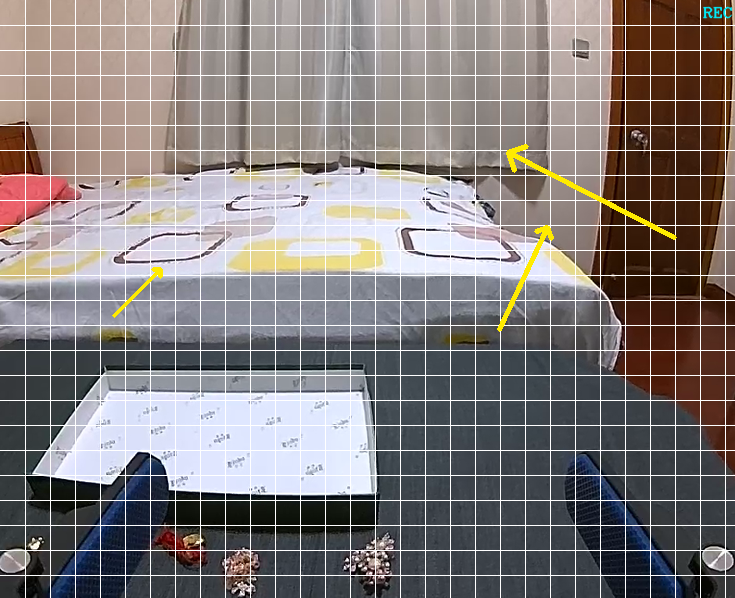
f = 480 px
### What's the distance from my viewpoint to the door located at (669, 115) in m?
1.93 meters

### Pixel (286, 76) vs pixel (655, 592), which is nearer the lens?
Pixel (655, 592)

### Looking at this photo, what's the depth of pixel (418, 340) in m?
0.74 meters

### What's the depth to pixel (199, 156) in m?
1.97 meters

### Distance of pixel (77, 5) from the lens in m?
1.73 meters

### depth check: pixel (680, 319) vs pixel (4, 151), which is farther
Pixel (680, 319)

